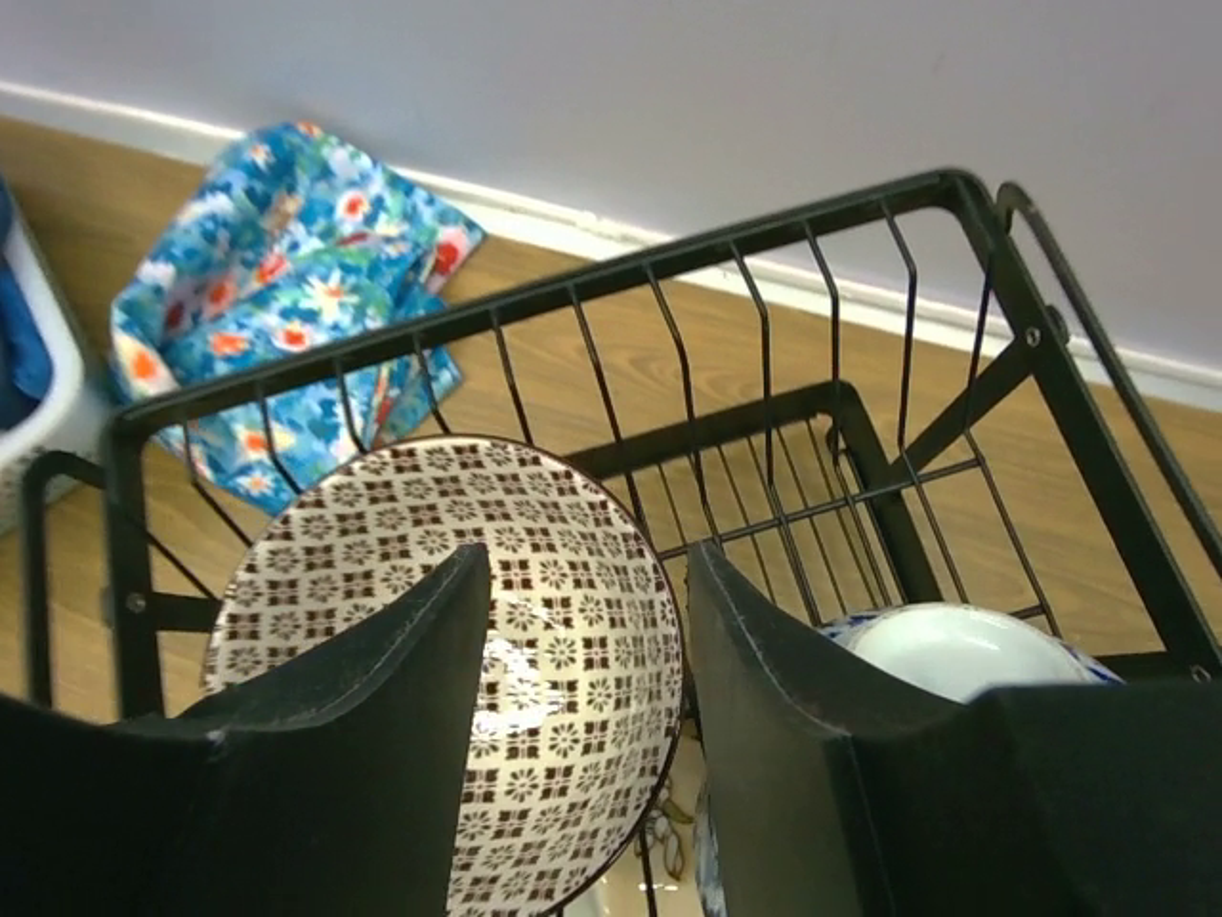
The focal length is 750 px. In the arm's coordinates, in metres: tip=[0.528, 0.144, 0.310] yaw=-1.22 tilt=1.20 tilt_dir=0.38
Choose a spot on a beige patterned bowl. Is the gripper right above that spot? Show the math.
Beige patterned bowl: pixel (575, 730)
Spot straight below the gripper: (610, 600)
Offset right in the picture ≈ -0.012 m
Offset up in the picture ≈ -0.033 m
Picture right, in the arm's axes = (cos(yaw), sin(yaw)) = (cos(-1.22), sin(-1.22)) = (0.344, -0.939)
Picture up, in the arm's axes = (-sin(yaw), cos(yaw)) = (0.939, 0.344)
Move = offset right * picture right + offset up * picture up = -0.012 * (0.344, -0.939) + (-0.033) * (0.939, 0.344) = (-0.035, 0.000) m
Goal = tip + move = (0.528, 0.144) + (-0.035, 0.000) = (0.493, 0.144) m
Distance to move = sqrt((-0.035)^2 + 0.000^2) = 0.035 m
Lined up (within 0.02 m)? 0.035 >= 0.02, so no
